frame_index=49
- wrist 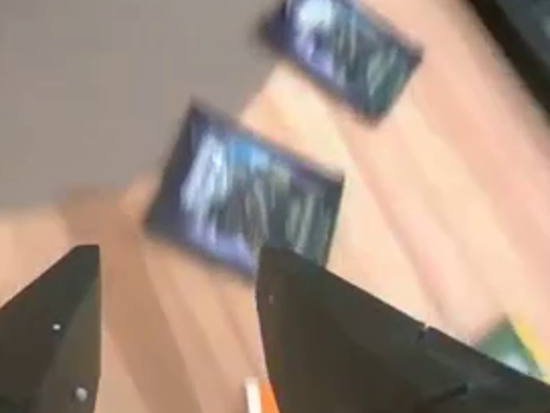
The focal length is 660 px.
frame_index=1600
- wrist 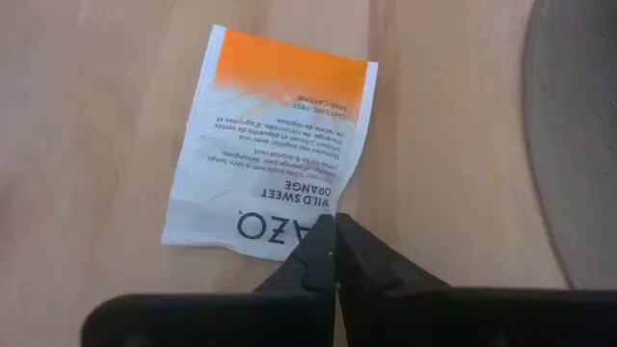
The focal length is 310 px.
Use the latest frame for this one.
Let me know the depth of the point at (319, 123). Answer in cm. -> Somewhere near 11.8 cm.
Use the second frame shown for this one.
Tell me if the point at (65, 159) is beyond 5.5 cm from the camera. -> yes
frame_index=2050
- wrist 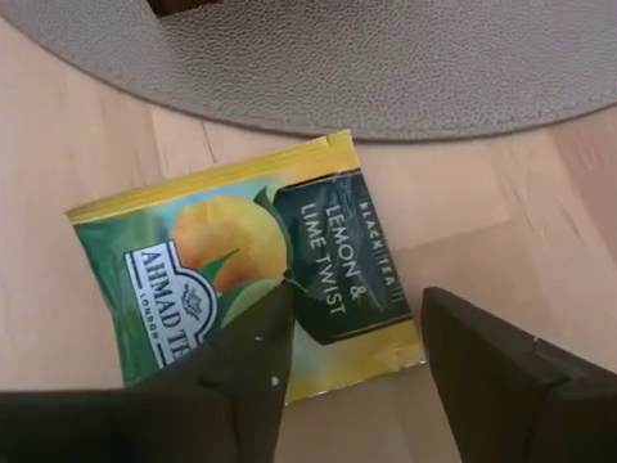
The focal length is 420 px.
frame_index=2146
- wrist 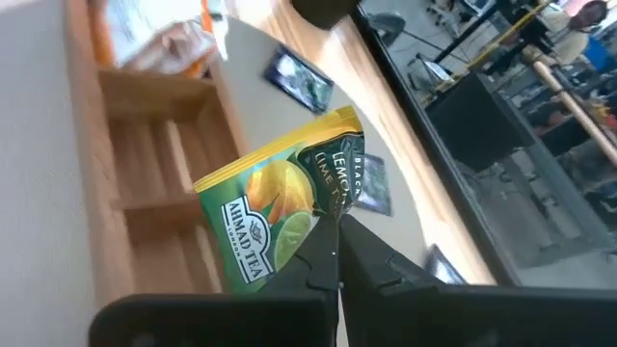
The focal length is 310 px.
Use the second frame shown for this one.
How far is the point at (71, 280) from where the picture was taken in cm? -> Approximately 10.7 cm.
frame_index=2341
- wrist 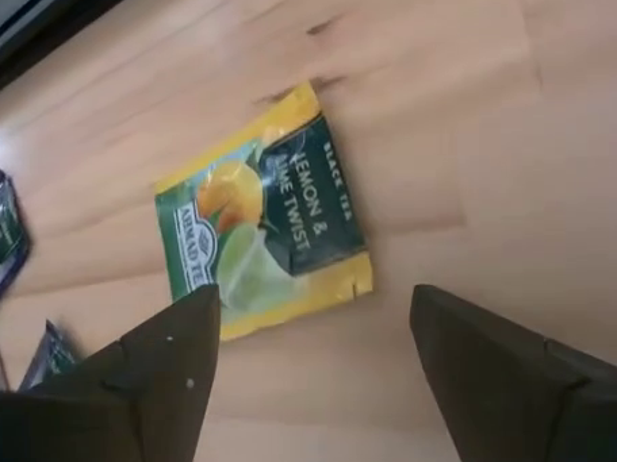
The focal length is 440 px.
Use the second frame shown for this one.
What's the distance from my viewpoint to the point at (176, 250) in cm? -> I'd estimate 10.9 cm.
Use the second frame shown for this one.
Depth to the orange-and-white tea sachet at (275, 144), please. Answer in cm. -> The orange-and-white tea sachet at (275, 144) sits about 11.5 cm away.
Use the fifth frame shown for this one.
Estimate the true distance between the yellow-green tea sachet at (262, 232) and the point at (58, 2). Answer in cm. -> Approximately 16.7 cm.
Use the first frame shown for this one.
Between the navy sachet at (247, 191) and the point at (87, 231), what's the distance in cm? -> Close to 7.0 cm.
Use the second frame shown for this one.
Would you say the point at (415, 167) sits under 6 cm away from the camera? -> no
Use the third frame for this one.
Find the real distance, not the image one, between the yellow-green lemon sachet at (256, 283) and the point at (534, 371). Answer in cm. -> Close to 6.3 cm.
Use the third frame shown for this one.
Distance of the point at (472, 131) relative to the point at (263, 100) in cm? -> approx 5.7 cm
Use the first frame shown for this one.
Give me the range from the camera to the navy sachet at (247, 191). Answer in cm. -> About 27.6 cm from the camera.
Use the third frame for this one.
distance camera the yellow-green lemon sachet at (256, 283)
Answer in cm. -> About 10.3 cm from the camera.
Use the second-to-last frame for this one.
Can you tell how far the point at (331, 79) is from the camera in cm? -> Maybe 37.4 cm.
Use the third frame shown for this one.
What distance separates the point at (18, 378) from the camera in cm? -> 10.3 cm, roughly.
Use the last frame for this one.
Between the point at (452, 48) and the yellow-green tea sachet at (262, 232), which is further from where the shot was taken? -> The yellow-green tea sachet at (262, 232) is more distant.
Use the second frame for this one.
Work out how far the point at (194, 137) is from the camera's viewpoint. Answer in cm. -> It's 11.6 cm away.
